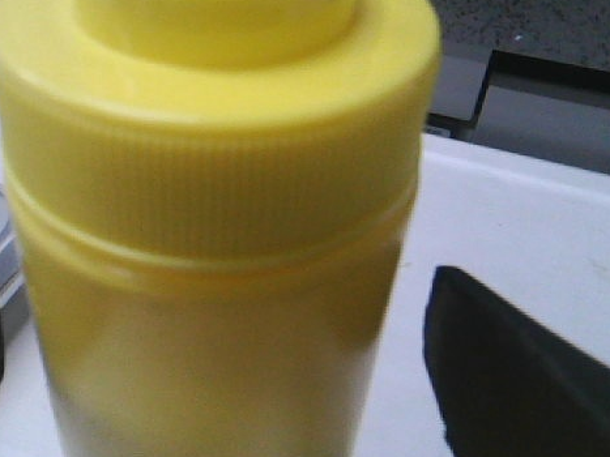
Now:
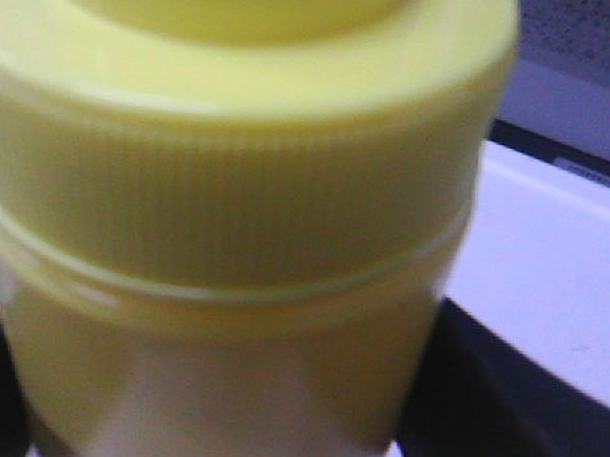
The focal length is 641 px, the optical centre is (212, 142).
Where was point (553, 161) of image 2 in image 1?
hidden
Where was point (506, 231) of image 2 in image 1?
hidden
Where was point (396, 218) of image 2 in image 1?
moved
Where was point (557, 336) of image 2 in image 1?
hidden
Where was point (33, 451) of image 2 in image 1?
on the gripper
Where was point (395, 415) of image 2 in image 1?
on the gripper
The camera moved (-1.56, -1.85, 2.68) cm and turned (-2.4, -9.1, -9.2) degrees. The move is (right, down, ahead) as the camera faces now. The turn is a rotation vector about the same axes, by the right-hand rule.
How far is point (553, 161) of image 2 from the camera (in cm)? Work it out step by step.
In image 1: hidden, so can't triangulate
Estimated depth ≈ 32.1 cm
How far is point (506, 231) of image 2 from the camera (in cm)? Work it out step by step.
In image 1: hidden, so can't triangulate
Estimated depth ≈ 27.5 cm
